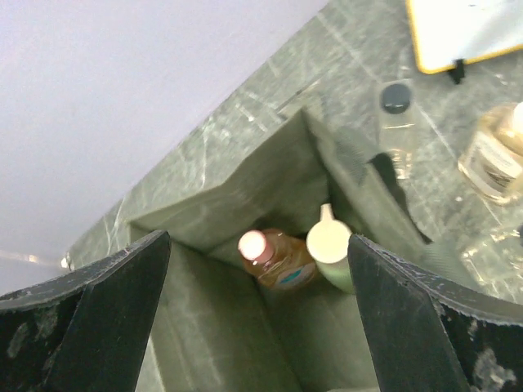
- Would the dark cap at column 396, row 95 make it through a 1cm-wide passage? Return a boolean.
- false
- Give me the width of the pink cap at column 255, row 248, please. [centimetres] Round it.
- 3cm
